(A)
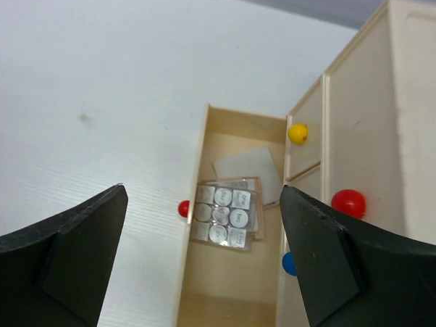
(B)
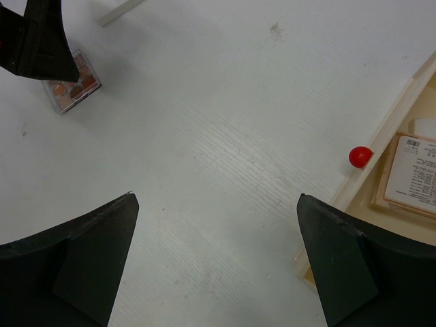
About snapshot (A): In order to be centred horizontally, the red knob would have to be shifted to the left.
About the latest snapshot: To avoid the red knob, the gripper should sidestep left.
